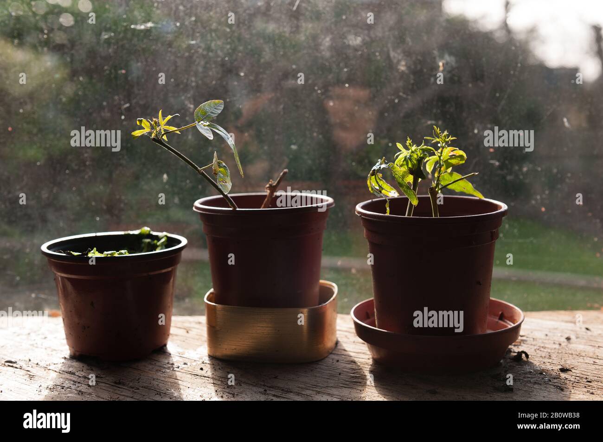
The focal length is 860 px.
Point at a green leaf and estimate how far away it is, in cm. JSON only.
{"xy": [229, 142], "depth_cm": 66.2}
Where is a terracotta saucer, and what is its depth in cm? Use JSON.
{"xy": [440, 345], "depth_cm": 65.0}
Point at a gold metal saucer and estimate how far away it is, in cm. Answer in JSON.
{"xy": [272, 330], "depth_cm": 70.6}
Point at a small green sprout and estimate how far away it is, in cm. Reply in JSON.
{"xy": [415, 172], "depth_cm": 66.5}
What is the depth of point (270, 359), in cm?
70.9
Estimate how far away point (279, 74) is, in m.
0.874
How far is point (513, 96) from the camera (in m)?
0.863
